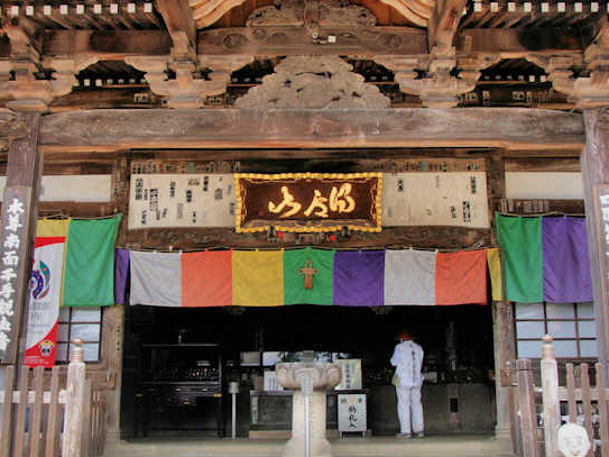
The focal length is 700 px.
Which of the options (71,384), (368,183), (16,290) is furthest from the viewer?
(368,183)

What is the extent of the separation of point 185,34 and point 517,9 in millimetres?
3534

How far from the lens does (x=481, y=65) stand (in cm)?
821

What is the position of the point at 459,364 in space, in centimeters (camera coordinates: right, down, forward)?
(295, 259, 1351)

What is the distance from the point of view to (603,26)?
7559 mm

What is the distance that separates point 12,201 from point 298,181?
13.5 ft

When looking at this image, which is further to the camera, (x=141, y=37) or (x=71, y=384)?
(x=141, y=37)

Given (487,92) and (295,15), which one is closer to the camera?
(295,15)

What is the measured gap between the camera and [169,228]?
10.5 metres

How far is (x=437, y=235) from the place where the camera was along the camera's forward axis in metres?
10.5

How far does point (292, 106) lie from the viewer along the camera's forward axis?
7.99 m

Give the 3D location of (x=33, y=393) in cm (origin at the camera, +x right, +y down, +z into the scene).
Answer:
(-237, 144, 614)

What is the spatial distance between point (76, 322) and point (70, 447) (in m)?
4.50

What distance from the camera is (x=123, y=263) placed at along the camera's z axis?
1030cm

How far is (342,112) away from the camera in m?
7.87

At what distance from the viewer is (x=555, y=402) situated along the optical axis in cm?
602

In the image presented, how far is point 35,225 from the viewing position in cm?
761

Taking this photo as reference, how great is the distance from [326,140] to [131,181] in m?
4.05

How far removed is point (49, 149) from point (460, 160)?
5894 mm

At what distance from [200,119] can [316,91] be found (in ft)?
4.44

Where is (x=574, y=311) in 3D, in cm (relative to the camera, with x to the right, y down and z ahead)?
(394, 121, 1032)

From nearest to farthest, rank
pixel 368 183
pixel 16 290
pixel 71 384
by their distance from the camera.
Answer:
1. pixel 71 384
2. pixel 16 290
3. pixel 368 183

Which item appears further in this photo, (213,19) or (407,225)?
(407,225)
